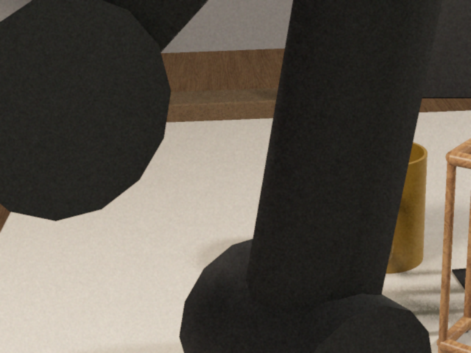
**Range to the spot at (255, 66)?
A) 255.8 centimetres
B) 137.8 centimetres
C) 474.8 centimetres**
C

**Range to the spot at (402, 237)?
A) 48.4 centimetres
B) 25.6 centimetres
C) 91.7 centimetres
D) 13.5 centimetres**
C

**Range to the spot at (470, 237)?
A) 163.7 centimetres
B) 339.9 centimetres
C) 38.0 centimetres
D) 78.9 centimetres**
D

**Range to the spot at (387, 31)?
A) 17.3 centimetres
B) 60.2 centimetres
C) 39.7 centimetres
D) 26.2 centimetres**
C

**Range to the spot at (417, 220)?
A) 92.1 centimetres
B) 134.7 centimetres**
A

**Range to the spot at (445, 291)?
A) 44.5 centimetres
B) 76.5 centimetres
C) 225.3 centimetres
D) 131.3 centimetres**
B

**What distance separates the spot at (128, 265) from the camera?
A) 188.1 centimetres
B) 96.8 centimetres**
B

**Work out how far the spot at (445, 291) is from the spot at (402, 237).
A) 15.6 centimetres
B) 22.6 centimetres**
A

